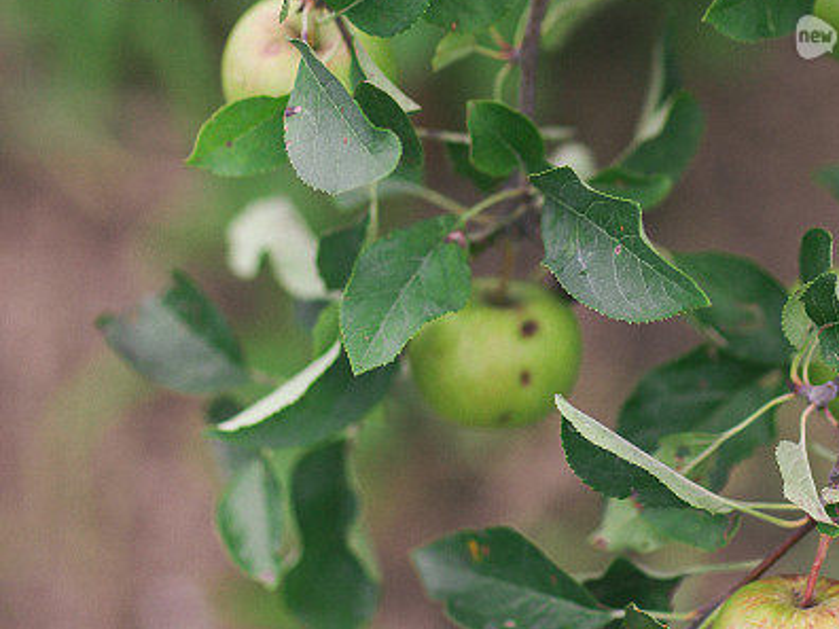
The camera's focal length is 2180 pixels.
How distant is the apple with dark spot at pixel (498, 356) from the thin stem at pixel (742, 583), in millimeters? The distance separating the thin stem at pixel (742, 583) and the apple with dark spot at pixel (498, 356) is roughly 126 mm.
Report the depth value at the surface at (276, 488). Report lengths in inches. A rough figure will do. Seen from the camera, the surface at (276, 488) lies at a depth of 30 in.
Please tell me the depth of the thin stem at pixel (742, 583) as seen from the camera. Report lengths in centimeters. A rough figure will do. The thin stem at pixel (742, 583) is at a depth of 66 cm.
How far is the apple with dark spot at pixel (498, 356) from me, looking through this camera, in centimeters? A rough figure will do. The depth of the apple with dark spot at pixel (498, 356) is 74 cm.
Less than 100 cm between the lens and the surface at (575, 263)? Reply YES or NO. YES
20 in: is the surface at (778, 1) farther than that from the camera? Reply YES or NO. YES
